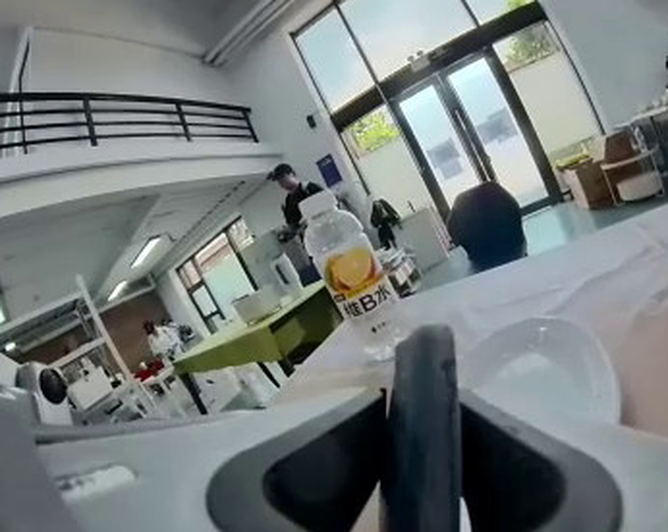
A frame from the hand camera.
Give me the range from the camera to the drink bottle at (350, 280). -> Its depth is about 1.0 feet.
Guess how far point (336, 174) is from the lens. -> The camera is 13.7 feet from point (336, 174).
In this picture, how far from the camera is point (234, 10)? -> Roughly 12.5 feet from the viewpoint.
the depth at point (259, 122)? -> Maybe 14.9 feet.
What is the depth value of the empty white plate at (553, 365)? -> Roughly 0.5 feet from the viewpoint.
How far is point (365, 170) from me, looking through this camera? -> Depth: 13.7 feet.
